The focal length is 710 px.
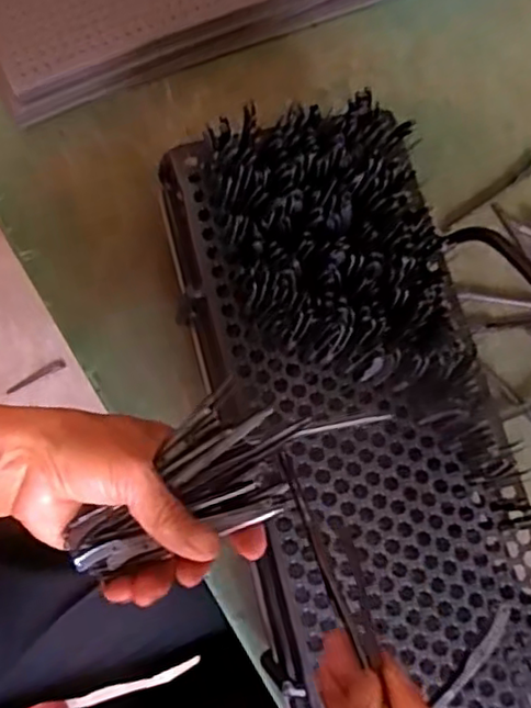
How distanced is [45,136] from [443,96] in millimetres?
302

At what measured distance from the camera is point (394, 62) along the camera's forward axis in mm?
563

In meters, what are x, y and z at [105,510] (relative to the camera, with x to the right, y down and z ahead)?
(-0.078, 0.074, 0.334)

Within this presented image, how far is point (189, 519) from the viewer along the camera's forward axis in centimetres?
32.1

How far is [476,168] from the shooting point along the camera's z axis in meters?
0.553

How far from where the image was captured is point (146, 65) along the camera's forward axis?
504mm

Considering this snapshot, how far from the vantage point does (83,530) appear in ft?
1.090

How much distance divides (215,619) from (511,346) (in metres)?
0.280

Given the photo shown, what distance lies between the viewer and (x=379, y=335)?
37.7 cm

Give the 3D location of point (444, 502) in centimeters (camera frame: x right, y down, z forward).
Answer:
(9.2, 7.8, 39.9)

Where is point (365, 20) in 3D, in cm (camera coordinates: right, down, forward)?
(7.3, -26.1, 56.7)

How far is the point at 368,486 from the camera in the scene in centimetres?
39.2

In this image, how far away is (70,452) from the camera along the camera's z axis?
30.7 centimetres

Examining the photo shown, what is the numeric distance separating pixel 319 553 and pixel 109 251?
0.856 feet

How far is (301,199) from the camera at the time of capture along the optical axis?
390mm
